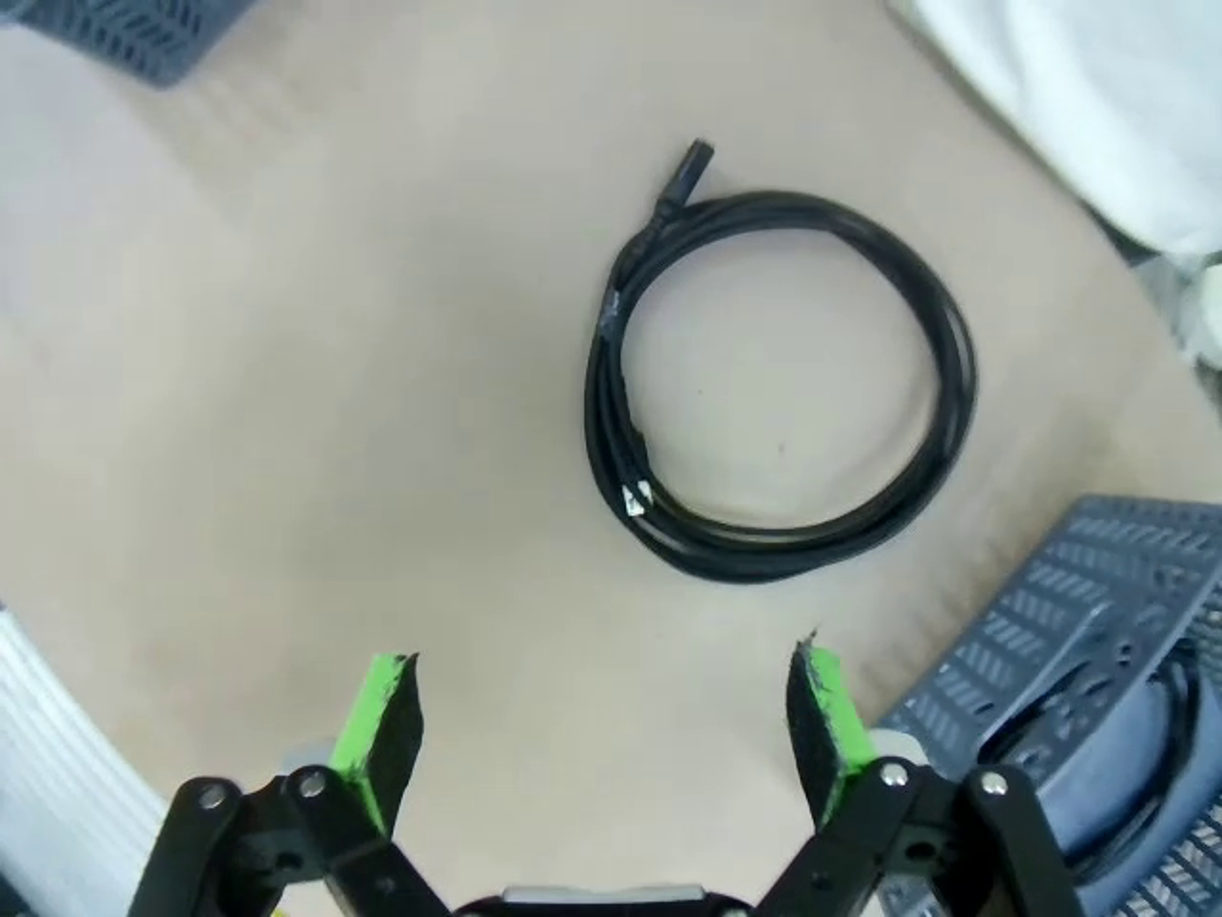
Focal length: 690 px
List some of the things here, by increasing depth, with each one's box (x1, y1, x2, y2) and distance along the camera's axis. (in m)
1. blue-gray plastic basket: [880, 497, 1222, 917]; 0.220 m
2. coiled black cable: [978, 638, 1201, 886]; 0.277 m
3. coiled black cable: [584, 141, 978, 583]; 0.290 m

